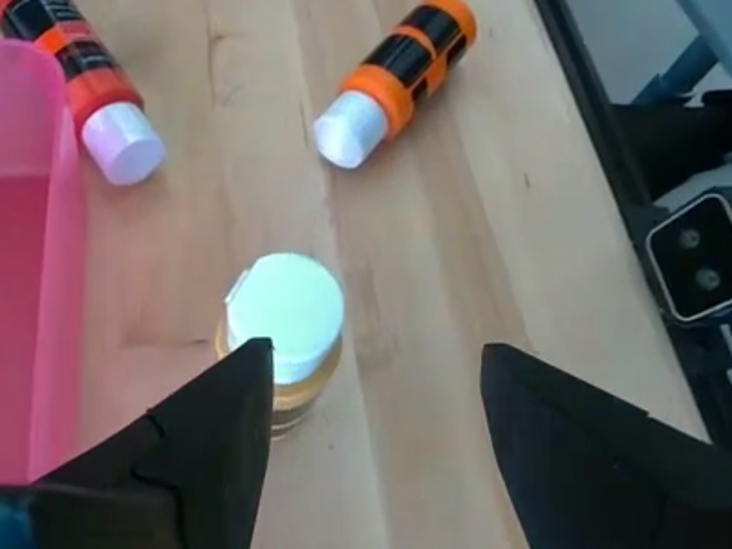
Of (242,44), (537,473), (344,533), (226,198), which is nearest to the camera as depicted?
(537,473)

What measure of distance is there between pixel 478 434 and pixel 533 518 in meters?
0.148

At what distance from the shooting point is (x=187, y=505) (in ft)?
0.199

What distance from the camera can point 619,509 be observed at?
0.223 feet

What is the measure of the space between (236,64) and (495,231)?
146 millimetres

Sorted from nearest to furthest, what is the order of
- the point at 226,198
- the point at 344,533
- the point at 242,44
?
the point at 344,533 < the point at 226,198 < the point at 242,44

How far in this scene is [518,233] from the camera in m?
0.275

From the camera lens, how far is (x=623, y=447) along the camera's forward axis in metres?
0.069

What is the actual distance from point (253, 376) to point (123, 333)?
0.495 ft

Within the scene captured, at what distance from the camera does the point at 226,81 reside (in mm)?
276

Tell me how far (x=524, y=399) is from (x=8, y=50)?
19.5 cm

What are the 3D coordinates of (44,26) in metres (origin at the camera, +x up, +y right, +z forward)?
(0.101, -0.131, 0.230)

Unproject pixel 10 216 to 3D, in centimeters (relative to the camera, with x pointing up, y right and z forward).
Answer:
(2.3, -14.3, 22.8)

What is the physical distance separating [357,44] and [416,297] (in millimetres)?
139

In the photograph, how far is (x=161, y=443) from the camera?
0.066 meters

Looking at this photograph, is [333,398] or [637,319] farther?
[637,319]

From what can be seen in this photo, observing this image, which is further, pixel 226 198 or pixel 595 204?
pixel 595 204

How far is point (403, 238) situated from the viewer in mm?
261

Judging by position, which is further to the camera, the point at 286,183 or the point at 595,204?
the point at 595,204

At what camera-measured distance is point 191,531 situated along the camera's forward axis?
0.062 meters

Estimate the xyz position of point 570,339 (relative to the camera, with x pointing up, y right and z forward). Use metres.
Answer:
(-0.027, 0.086, 0.259)

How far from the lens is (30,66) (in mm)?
193

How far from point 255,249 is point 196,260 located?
0.080ft
